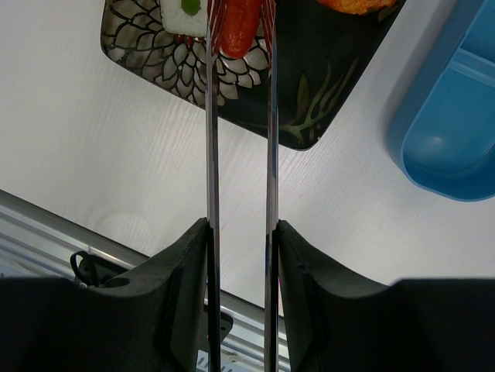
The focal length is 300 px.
Q: On a centred gripper, which side is a bumper pad against the dark patterned plate located at (327, 46) least needed, left or right?
A: left
Q: In the picture, is moving to the dark patterned plate located at (327, 46) from the centre a move away from or towards the left edge?
A: away from
